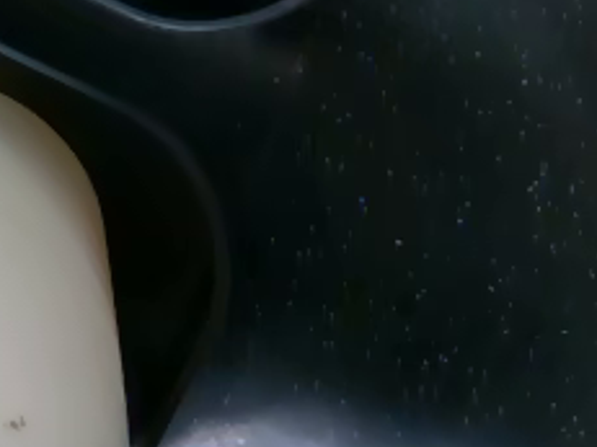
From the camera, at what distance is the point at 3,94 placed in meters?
0.15

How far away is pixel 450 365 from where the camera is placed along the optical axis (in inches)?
5.91

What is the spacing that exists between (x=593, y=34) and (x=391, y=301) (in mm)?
52

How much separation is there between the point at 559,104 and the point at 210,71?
0.06 meters

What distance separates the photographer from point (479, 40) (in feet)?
0.47

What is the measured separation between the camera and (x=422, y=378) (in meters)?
0.15

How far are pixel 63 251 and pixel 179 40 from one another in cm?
5.5

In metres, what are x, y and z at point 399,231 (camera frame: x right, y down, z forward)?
(0.016, 0.001, 0.147)

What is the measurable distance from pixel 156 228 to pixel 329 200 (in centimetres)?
3.1

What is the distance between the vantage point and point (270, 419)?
0.507 ft

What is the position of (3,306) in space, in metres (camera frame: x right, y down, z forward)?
(-0.030, 0.009, 0.084)

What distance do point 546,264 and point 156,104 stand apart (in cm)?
7.0

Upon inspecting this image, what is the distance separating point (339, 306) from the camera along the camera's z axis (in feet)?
0.49

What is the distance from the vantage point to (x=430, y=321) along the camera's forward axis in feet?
0.49

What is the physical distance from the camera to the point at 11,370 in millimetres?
76

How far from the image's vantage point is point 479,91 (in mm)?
143

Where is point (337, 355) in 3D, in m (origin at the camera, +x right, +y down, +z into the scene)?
(0.006, 0.023, 0.152)

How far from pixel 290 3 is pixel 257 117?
0.064ft
